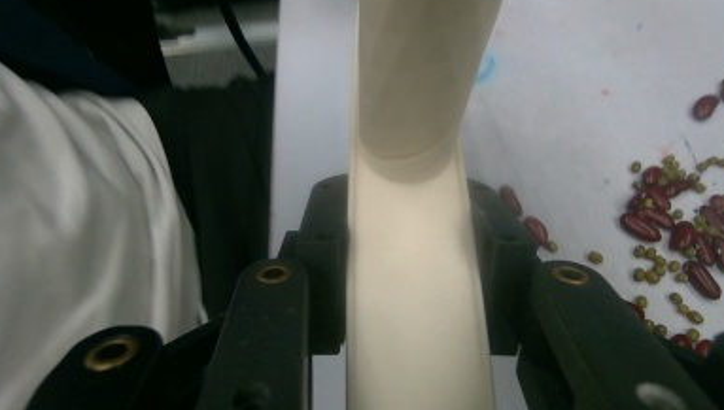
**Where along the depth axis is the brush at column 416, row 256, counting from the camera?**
8.6 cm

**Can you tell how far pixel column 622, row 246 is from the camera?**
17.8 cm

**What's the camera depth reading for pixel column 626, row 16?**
25.1 cm

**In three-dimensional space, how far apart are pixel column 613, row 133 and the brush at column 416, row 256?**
17.7 cm

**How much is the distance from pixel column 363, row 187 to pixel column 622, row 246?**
14.2 cm

